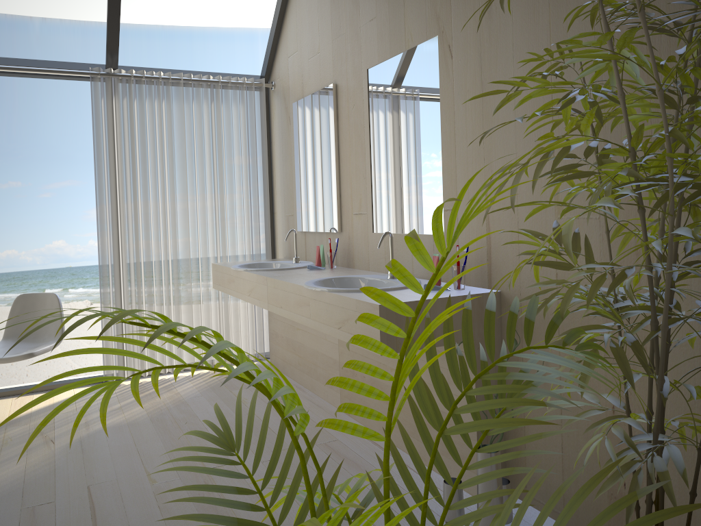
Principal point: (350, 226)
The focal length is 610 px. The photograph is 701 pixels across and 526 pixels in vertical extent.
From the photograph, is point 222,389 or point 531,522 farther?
point 222,389

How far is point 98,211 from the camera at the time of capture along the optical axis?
401cm

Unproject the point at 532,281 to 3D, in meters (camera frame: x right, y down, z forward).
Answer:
(0.65, 0.20, 2.16)

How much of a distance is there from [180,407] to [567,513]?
3.16 metres

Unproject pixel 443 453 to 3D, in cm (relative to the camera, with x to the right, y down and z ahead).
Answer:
(38, 92, 246)

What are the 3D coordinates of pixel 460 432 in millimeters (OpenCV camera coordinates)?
(145, 271, 797)

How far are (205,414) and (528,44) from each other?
2.54 meters

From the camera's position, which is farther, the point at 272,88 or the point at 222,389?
the point at 272,88

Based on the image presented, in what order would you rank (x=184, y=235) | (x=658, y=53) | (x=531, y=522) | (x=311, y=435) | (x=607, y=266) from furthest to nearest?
1. (x=184, y=235)
2. (x=311, y=435)
3. (x=531, y=522)
4. (x=658, y=53)
5. (x=607, y=266)

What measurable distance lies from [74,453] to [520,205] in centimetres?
262

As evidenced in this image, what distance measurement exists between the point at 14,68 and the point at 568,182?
3.56 m

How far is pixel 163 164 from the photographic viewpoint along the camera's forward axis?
163 inches

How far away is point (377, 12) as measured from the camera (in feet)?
10.1

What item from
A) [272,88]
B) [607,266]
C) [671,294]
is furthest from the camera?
[272,88]

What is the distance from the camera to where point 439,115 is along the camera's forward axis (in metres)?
2.63

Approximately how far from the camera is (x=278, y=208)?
453 centimetres

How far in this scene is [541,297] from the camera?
212 centimetres

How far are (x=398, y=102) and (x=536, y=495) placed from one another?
1.79m

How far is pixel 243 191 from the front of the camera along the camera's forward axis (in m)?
4.42

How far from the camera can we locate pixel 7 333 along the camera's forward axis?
3613 millimetres

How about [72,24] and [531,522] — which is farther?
[72,24]

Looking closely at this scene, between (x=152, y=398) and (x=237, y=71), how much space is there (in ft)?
38.2

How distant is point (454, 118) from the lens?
8.29ft
